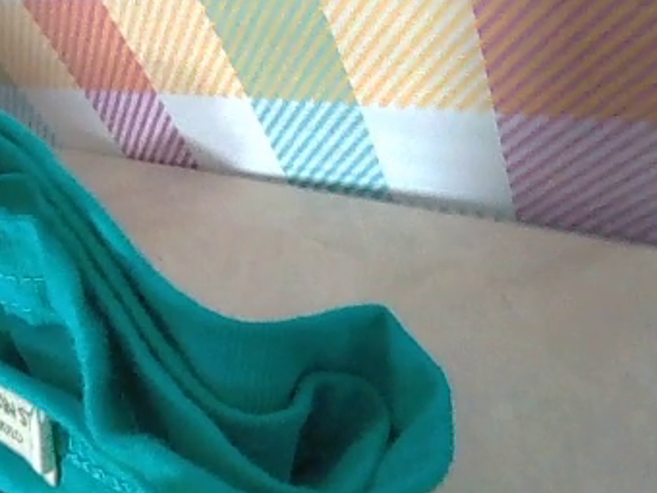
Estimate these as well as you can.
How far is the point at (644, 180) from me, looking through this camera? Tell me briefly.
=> The point at (644, 180) sits 424 millimeters from the camera.
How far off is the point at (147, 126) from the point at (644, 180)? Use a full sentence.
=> The distance of the point at (644, 180) from the point at (147, 126) is about 371 millimeters.
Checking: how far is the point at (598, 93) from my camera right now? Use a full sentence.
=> Measured from the camera, the point at (598, 93) is 392 millimeters away.
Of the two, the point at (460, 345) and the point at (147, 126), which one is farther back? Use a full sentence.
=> From the camera's viewpoint, the farther of the point at (460, 345) and the point at (147, 126) is the point at (147, 126).
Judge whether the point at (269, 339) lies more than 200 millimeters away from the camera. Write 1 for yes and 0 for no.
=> 0
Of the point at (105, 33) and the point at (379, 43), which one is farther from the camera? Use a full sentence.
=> Comparing how far the point at (379, 43) and the point at (105, 33) are from the camera, the farther is the point at (105, 33).
